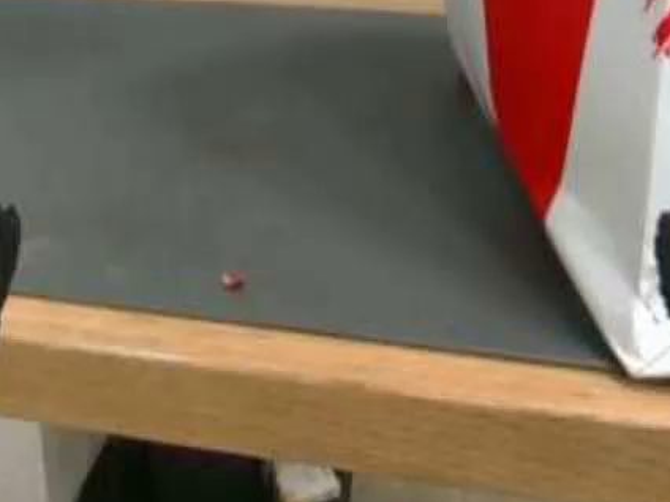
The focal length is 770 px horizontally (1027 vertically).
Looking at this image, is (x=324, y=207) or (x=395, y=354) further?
(x=324, y=207)

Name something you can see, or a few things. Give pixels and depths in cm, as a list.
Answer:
- table [310,398]: 24.4 cm
- small red scrap [234,280]: 27.2 cm

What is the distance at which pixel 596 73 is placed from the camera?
22.7 cm

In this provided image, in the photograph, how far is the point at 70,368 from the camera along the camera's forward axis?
251 millimetres

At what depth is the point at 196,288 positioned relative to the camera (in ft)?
0.889

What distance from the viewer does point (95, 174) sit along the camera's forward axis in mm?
341

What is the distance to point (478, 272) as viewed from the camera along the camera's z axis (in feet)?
0.938

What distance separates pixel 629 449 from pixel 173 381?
14.0 cm

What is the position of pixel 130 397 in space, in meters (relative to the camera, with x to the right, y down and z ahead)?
(-0.067, 0.036, 0.252)

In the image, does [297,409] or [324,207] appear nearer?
[297,409]

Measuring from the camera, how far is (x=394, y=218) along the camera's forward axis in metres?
0.318

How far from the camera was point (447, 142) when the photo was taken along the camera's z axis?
38.2cm

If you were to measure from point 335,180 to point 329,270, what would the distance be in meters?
0.067

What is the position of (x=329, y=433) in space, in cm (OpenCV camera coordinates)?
(-0.2, 4.3, 24.7)

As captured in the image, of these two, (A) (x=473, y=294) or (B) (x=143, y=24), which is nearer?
(A) (x=473, y=294)

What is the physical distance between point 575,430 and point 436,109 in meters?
0.208

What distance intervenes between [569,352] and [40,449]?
1027 millimetres

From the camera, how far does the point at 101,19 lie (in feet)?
1.851
